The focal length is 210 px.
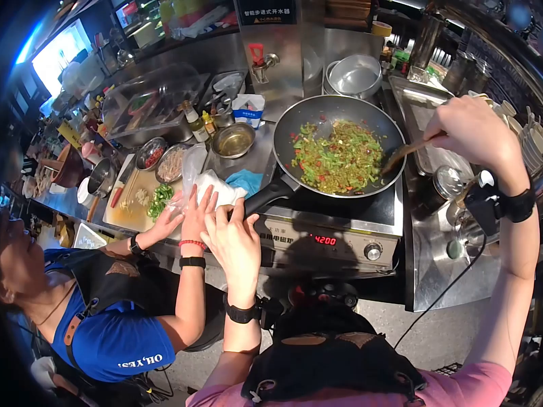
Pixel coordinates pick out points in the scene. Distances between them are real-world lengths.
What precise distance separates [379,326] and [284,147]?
4.364 feet

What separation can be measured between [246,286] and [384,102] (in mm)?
758

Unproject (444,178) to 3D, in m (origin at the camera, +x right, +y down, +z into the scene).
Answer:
(0.386, -0.059, 0.347)

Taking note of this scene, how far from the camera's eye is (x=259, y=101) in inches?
25.70

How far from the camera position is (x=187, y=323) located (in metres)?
0.357

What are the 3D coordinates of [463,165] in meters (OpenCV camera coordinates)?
(0.570, -0.122, 0.417)

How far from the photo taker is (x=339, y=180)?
0.449 metres

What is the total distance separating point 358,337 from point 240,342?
20.7 cm

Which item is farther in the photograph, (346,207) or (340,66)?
(340,66)

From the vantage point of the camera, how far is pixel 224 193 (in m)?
0.588

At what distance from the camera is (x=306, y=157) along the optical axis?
0.488 metres

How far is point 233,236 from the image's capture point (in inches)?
11.70

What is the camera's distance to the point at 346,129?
0.499 metres

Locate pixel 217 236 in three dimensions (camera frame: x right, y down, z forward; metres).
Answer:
(-0.083, 0.050, 0.304)

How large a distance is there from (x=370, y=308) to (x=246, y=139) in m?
1.268

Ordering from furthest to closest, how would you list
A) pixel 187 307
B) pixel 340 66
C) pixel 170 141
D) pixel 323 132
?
pixel 170 141, pixel 340 66, pixel 323 132, pixel 187 307

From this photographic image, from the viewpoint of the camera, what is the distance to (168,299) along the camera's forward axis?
0.403 metres

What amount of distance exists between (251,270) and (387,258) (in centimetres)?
33.9

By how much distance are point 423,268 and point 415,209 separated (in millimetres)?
153

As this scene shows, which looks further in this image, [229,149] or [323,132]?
[229,149]

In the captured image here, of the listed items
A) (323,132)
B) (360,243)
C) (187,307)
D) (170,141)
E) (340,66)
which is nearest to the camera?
(187,307)

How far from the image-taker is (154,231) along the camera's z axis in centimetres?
52.6
